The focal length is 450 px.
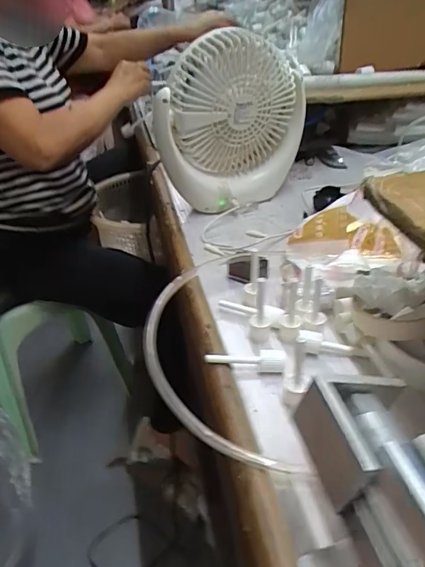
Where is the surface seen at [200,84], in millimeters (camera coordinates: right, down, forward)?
(-15, -235, 531)

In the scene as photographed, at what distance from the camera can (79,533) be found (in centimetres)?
100.5

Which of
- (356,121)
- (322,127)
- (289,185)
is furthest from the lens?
(322,127)

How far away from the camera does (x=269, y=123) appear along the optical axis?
595mm

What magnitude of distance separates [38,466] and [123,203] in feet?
2.253

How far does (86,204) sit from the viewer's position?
0.947 metres

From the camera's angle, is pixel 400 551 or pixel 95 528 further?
pixel 95 528

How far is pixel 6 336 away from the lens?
963 millimetres

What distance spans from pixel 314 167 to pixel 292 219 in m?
0.172

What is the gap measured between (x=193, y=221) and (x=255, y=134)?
141 mm

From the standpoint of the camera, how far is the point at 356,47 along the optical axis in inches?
27.94

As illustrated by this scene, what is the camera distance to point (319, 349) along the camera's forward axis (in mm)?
386

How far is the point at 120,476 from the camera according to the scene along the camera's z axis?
104.6 cm

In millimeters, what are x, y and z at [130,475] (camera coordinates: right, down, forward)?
(-188, 442, 1036)

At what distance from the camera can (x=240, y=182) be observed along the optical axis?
61.8 cm

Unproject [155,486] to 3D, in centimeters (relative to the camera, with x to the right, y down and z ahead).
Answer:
(-12.9, 45.7, 101.3)

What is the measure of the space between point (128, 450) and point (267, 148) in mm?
765

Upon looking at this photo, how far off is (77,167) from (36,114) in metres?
0.210

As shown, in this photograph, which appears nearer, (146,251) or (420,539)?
(420,539)

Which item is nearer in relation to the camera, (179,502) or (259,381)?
(259,381)

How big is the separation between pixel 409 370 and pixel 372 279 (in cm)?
8.5

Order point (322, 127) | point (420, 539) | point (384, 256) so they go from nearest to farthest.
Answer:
point (420, 539) → point (384, 256) → point (322, 127)

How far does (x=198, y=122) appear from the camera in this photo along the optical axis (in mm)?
556
